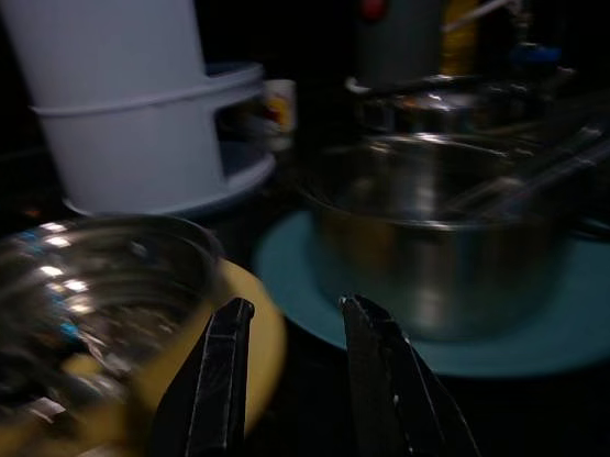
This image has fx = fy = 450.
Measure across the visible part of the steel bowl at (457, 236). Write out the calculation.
Real size ~ 12.3 cm
Edge pixels: (310, 241), (563, 233)
Apparent size = sqrt((563 - 310)**2 + (241 - 233)**2) = 253 px
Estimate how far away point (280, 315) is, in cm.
25.2
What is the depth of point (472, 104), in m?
0.416
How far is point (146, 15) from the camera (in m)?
0.368
